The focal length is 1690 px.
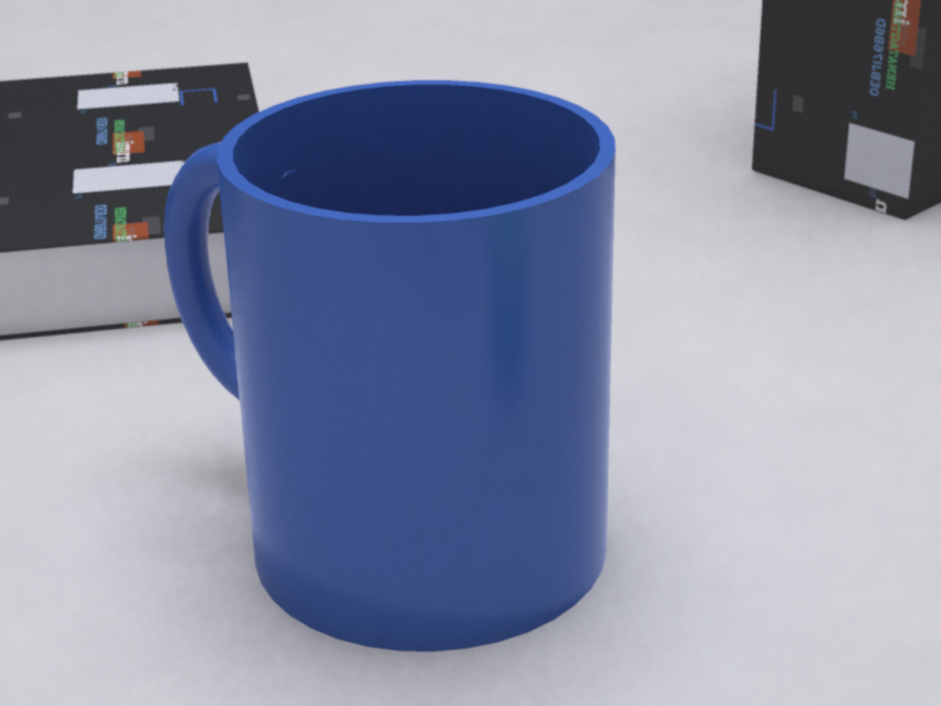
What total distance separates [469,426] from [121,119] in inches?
10.48

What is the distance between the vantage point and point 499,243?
301 millimetres

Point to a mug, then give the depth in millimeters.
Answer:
[413, 351], 307 millimeters

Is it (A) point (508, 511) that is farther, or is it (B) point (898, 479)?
(B) point (898, 479)

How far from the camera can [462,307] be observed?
11.97 inches

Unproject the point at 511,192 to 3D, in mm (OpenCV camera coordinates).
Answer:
(9, -35, 367)

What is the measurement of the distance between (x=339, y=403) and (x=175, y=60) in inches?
15.70

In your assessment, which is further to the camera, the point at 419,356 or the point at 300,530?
the point at 300,530

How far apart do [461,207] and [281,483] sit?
78 millimetres

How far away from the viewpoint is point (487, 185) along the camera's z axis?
369 mm

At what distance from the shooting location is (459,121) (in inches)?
14.33

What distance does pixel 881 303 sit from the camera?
1.554 feet

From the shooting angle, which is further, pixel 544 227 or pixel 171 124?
pixel 171 124

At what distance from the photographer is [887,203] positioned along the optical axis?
52.7cm

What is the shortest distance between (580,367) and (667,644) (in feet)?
0.20

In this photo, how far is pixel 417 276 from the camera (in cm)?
30.0

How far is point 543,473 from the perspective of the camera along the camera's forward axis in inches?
12.95

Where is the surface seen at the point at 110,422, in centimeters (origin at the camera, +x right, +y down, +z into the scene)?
(-9.0, 1.7, 42.3)
